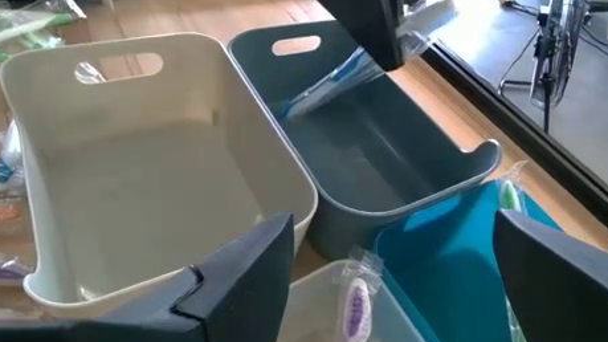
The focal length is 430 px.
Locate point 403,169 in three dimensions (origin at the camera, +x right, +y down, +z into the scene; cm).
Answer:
(8.7, -0.2, 36.4)

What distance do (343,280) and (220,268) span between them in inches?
6.20

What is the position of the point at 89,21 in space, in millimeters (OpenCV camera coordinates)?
(-220, -155, 468)

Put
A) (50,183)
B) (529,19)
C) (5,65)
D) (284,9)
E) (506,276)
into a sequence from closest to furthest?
(506,276)
(5,65)
(50,183)
(284,9)
(529,19)

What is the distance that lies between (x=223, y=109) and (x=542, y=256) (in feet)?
1.003

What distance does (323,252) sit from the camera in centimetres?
29.5

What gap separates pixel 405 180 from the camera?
35.6cm

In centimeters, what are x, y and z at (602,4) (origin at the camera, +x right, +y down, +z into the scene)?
(198.9, -111.1, 257.3)

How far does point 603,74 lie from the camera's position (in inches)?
87.00

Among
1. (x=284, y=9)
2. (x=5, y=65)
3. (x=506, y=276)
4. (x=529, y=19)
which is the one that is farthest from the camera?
(x=529, y=19)

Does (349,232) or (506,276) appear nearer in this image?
(506,276)

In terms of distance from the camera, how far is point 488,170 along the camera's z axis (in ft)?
0.897

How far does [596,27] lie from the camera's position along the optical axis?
101.98 inches

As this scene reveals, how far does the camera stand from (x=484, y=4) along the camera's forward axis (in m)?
2.562

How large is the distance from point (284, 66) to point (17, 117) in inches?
7.66

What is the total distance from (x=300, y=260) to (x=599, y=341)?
0.245 m

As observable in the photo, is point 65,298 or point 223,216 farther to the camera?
point 223,216

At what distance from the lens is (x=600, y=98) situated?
2049 millimetres

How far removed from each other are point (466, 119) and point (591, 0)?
2906 mm

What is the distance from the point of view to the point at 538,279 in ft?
0.265

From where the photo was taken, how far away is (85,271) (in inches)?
11.03

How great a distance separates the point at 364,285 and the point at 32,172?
0.668 ft

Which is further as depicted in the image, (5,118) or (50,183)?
(5,118)
